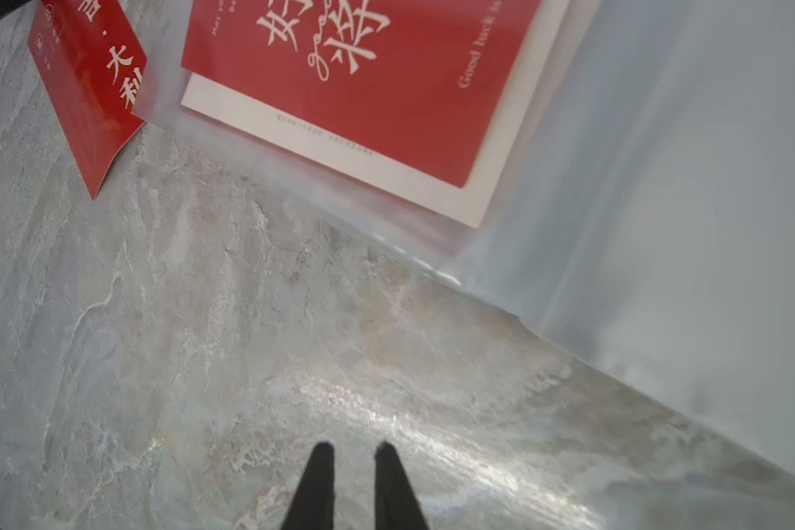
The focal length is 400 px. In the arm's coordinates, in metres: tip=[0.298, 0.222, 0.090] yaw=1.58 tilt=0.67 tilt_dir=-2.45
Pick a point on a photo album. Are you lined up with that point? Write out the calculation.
Photo album: at (747, 123)
Going straight down, the gripper lands at: (451, 372)
Error right in the picture ≈ 0.089 m
Error up in the picture ≈ 0.080 m
Picture right, in the arm's axes = (cos(yaw), sin(yaw)) = (cos(1.58), sin(1.58)) = (-0.009, 1.000)
Picture up, in the arm's axes = (-sin(yaw), cos(yaw)) = (-1.000, -0.009)
Move = error right × picture right + error up × picture up = 0.089 × (-0.009, 1.000) + 0.080 × (-1.000, -0.009) = (-0.081, 0.088) m
Target = tip + move = (0.298, 0.222) + (-0.081, 0.088) = (0.217, 0.310) m
Length of the move = √((-0.081)² + 0.088²) = 0.120 m
Lined up (within 0.02 m)? 0.120 ≥ 0.02, so no
